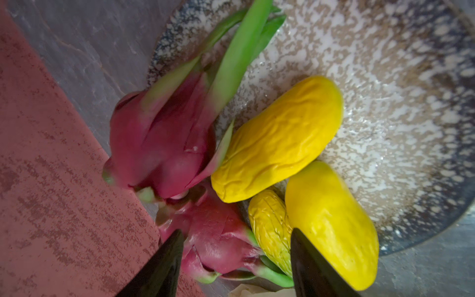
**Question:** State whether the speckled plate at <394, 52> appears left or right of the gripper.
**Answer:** Right.

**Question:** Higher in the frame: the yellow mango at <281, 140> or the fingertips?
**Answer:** The yellow mango at <281, 140>.

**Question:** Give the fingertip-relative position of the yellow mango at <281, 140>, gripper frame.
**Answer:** 2.9 centimetres right, 4.3 centimetres up, 3.5 centimetres forward.

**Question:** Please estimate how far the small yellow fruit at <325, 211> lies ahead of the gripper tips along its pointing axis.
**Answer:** Around 2.2 centimetres.

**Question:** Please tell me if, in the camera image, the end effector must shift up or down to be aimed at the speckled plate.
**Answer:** Up.

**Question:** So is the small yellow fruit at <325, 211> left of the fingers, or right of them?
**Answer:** Right.

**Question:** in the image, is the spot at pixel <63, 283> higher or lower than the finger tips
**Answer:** Lower.

